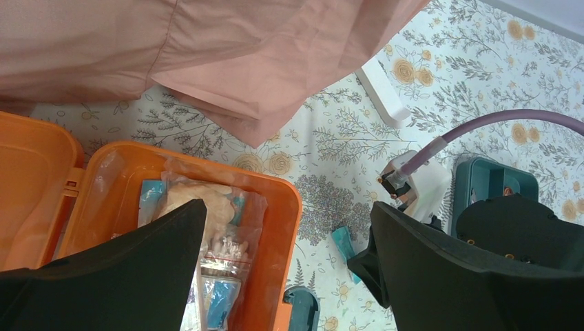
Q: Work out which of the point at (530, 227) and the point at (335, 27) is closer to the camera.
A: The point at (530, 227).
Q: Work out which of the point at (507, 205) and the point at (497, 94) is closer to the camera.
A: The point at (507, 205).
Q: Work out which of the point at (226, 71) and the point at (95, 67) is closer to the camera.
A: The point at (95, 67).
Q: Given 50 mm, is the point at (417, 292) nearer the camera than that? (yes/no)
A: No.
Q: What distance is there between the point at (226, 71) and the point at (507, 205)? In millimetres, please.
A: 230 mm.
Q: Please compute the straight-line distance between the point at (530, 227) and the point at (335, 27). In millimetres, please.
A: 196 mm.
